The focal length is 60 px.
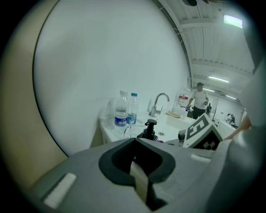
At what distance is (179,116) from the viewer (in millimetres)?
771

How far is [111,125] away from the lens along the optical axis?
0.344 m

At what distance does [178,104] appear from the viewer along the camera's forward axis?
4.082 feet

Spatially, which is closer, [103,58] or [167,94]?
[103,58]

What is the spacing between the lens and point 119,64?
1.154 feet

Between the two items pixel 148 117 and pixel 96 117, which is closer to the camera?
pixel 96 117

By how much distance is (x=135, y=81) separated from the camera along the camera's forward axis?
46.9 cm

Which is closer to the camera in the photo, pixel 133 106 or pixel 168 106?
pixel 133 106

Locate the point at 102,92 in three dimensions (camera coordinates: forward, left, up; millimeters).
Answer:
(339, 182, 78)

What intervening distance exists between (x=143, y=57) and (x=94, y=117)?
0.593 m

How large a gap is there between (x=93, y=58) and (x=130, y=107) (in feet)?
1.094

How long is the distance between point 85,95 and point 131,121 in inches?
10.99

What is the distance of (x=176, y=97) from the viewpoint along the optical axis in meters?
1.308

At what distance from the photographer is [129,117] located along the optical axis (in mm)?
317

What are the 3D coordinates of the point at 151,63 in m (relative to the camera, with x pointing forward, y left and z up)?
(0.530, -0.168, 0.413)

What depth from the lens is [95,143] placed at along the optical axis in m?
0.373

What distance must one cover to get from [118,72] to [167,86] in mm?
782

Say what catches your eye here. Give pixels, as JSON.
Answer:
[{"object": "person", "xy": [199, 99]}]
